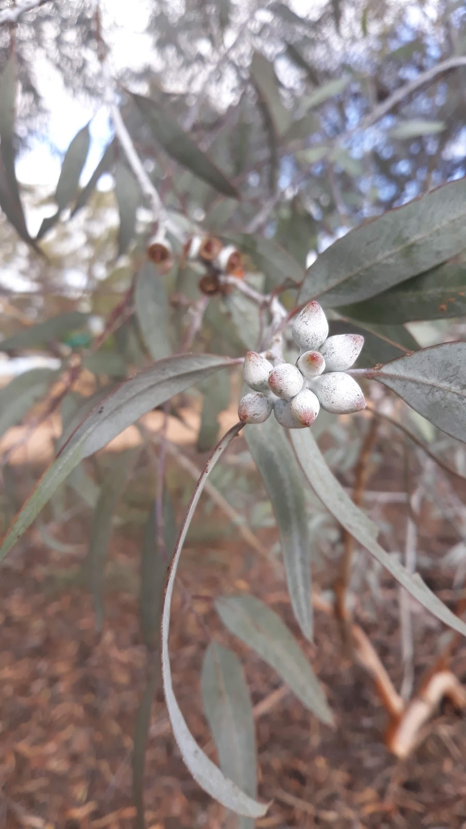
Question: Can you estimate how long the cluster of flower bud is, in m? Roughly is fine. Number only.
Answer: 0.04

Question: distance camera the drooping leaf located at (x=175, y=711)
In m, please. Roughly is fine. Number only.
Answer: 0.17

Question: How wide is the bud cap located at (x=338, y=393), for grasping purposes, in m? Roughly is fine. Number only.
Answer: 0.01

Question: The bud cap located at (x=338, y=393) is how far from the camera, in m? Roughly is fine. Number only.
Answer: 0.17

Question: Tell me the distance between the drooping leaf located at (x=175, y=711) and the cluster of flower bud located at (x=304, y=376). In m, please. Roughly is fine. Number only.
Answer: 0.09

